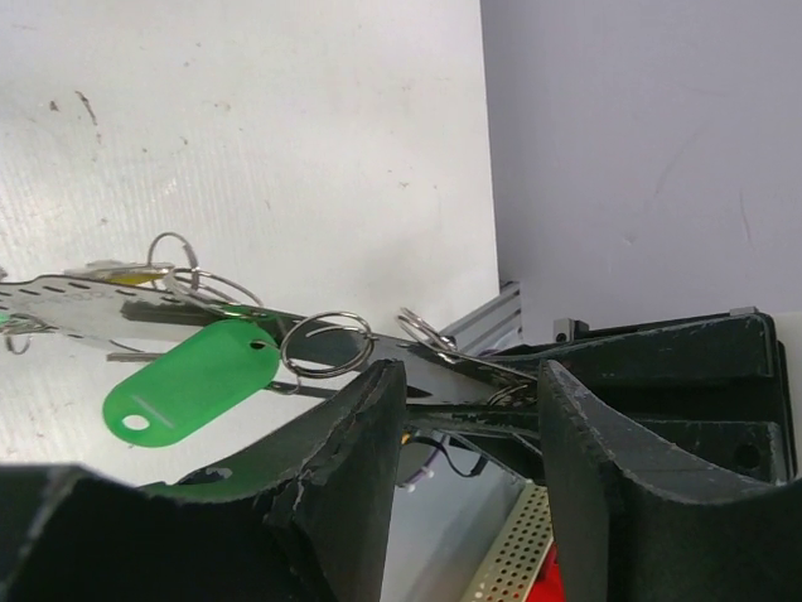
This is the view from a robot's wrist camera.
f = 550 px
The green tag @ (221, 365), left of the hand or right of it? left
